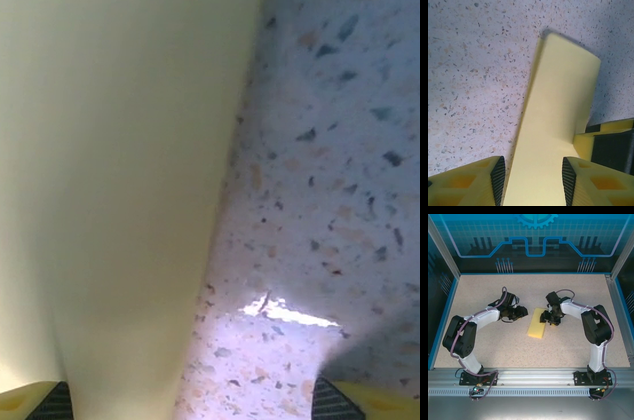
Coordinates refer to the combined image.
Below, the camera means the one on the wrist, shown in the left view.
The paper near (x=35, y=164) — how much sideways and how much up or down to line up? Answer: Shift it 3.2 cm to the left and 4.5 cm up.
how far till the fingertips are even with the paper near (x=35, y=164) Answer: Around 2.0 cm forward.
